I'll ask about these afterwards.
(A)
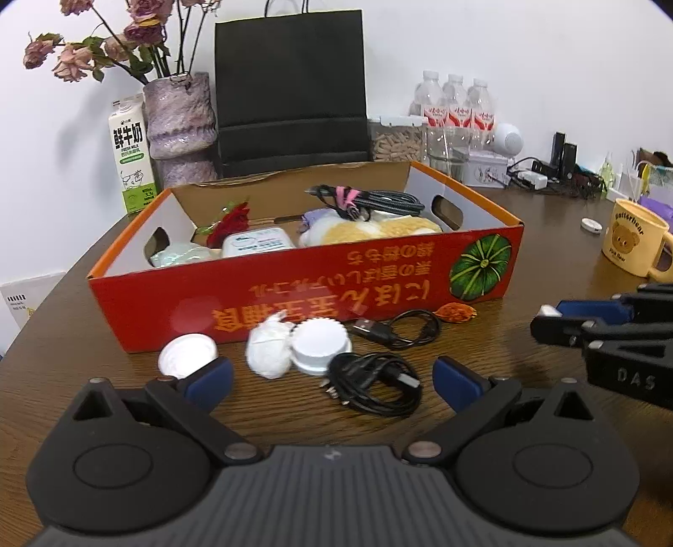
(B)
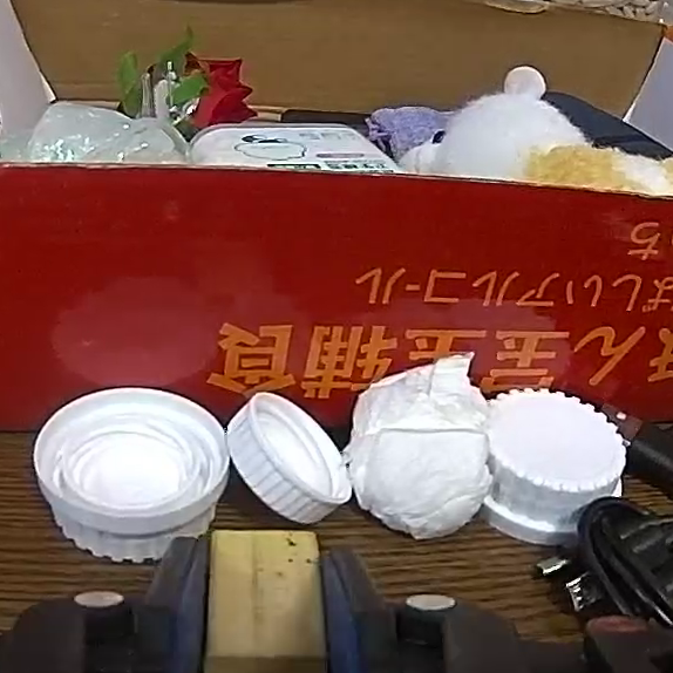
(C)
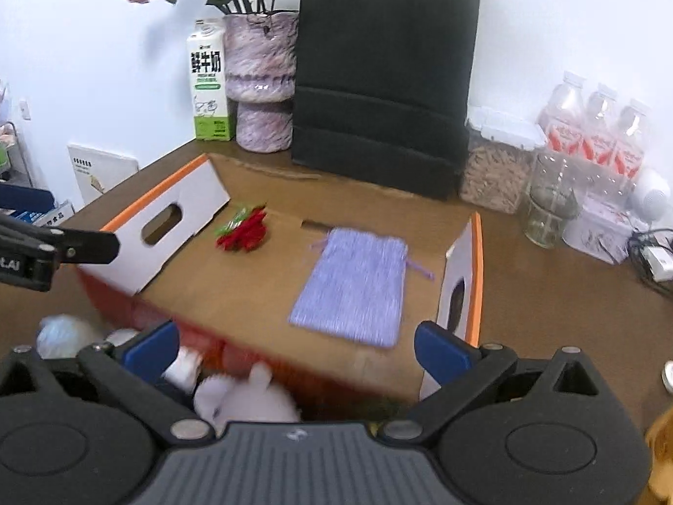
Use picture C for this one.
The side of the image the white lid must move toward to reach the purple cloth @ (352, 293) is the left.
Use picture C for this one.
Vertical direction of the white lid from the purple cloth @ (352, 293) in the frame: up
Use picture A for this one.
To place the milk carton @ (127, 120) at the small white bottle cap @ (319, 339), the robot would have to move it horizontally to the right in the image.
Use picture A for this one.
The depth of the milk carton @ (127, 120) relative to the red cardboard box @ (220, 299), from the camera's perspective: farther.
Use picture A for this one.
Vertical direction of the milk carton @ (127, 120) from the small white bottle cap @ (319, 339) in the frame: up
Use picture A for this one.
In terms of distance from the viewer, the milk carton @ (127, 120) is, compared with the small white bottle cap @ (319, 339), farther.
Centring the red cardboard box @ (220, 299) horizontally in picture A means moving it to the right.
